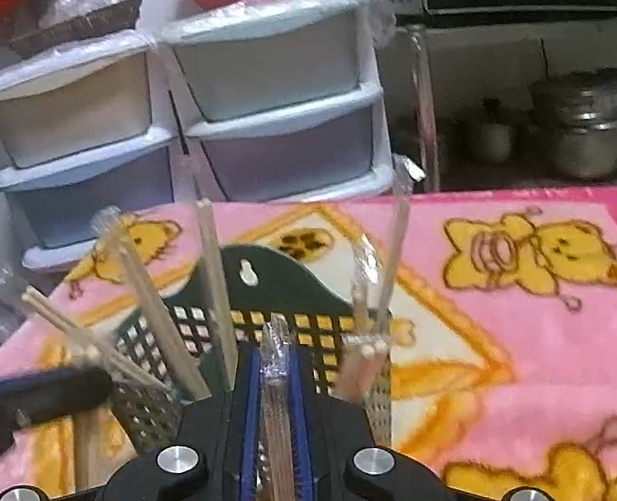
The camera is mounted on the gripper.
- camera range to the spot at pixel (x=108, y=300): 59.5 cm
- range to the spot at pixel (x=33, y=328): 56.2 cm
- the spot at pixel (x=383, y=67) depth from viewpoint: 109.7 cm
